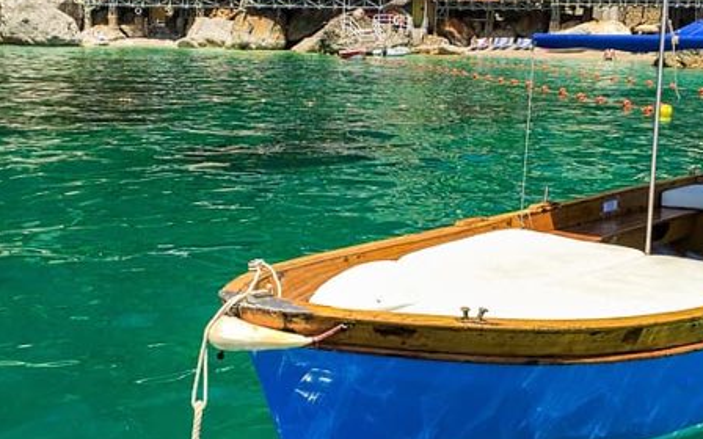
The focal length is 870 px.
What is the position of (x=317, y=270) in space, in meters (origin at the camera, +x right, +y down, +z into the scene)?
(-0.27, 0.41, 6.93)

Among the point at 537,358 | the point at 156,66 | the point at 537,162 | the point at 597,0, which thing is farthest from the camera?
the point at 597,0

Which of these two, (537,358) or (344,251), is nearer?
(537,358)

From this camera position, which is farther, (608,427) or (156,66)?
(156,66)

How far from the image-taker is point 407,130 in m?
23.8

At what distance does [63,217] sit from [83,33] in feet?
176

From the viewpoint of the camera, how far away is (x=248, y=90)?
34.2 m

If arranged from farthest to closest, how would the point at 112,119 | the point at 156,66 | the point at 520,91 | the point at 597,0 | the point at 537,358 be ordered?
1. the point at 597,0
2. the point at 156,66
3. the point at 520,91
4. the point at 112,119
5. the point at 537,358

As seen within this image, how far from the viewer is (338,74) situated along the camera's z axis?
41.8 m

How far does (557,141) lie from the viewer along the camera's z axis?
22520mm

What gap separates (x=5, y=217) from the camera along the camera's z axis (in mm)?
13597

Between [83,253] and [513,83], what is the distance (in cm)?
2930

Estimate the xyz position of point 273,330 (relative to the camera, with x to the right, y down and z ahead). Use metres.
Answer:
(-0.46, 0.66, 5.17)

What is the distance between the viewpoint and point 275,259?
454 inches

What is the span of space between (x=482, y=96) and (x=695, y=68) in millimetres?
22061

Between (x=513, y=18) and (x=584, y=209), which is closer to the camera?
(x=584, y=209)

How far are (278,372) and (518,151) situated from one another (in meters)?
16.2

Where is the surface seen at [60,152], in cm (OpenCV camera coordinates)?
(-648, -149, 1934)

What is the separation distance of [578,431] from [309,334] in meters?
2.25

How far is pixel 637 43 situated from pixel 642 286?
13.3ft

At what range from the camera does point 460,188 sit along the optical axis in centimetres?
1628

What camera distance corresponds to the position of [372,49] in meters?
54.3

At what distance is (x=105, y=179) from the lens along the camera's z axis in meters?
16.6
